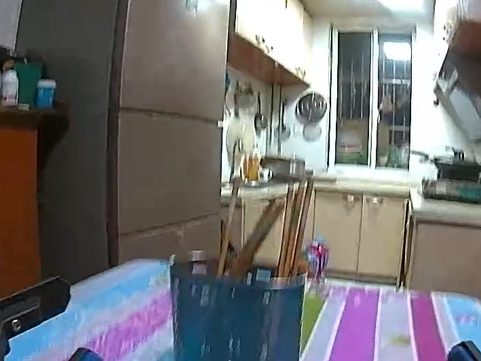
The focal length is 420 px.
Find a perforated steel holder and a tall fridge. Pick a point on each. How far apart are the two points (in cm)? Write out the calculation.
Perforated steel holder: at (237, 331), depth ≈ 41.3 cm
Tall fridge: at (128, 24), depth ≈ 97.5 cm
Gap across the image ≈ 76.2 cm
Depth gap = 97.5 - 41.3 = 56.2 cm
Distance = √(gap across the image² + depth gap²) = √(76.2² + 56.2²) = 94.7 cm
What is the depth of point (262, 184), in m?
2.867
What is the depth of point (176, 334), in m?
0.443
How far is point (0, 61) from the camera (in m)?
0.954
